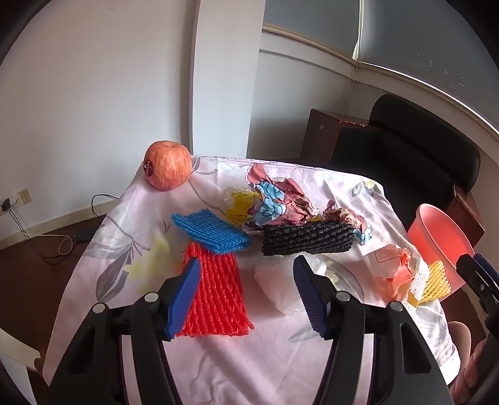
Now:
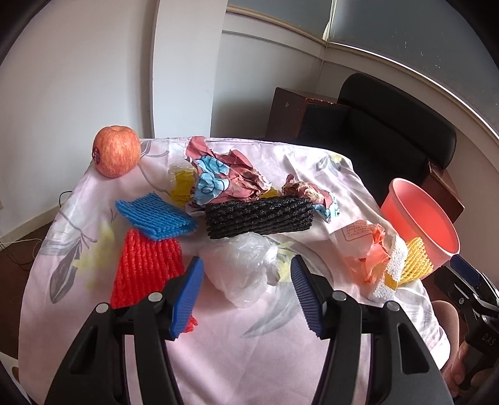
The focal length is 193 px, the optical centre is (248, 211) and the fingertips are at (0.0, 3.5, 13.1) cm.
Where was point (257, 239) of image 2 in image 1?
[309, 258]
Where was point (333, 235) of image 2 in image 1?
[366, 256]
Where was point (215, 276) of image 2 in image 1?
[271, 289]
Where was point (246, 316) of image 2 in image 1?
[291, 323]
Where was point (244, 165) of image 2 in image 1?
[297, 193]
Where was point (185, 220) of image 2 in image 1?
[243, 238]
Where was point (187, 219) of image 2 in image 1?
[244, 237]
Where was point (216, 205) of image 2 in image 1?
[273, 227]
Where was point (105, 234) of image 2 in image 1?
[159, 243]
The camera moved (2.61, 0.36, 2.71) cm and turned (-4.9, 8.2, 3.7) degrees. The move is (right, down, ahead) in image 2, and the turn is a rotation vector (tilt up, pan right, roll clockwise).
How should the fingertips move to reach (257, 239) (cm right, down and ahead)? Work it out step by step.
In image 1: (309, 258)
Lens distortion: too large to triangulate
Depth ~ 14.2 cm
Right of the camera = (x - centre x) * depth / focal length = (257 - 248) * 14.2 / 193 = 0.7 cm
Down from the camera = (y - centre y) * depth / focal length = (239 - 211) * 14.2 / 193 = 2.1 cm
Offset = (right, down, depth) - fingertips = (0.7, 2.1, 14.2) - (0.0, 3.5, 13.1) = (0.7, -1.4, 1.1) cm
Would closing now pinch that exact spot? maybe
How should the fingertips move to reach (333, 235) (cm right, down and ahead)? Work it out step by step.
In image 1: (366, 256)
Lens distortion: too large to triangulate
Depth ~ 20.2 cm
Right of the camera ~ 9.7 cm
Down from the camera ~ 2.7 cm
Offset = (right, down, depth) - fingertips = (9.7, 2.7, 20.2) - (0.0, 3.5, 13.1) = (9.7, -0.8, 7.1) cm
Would closing now pinch that exact spot? no
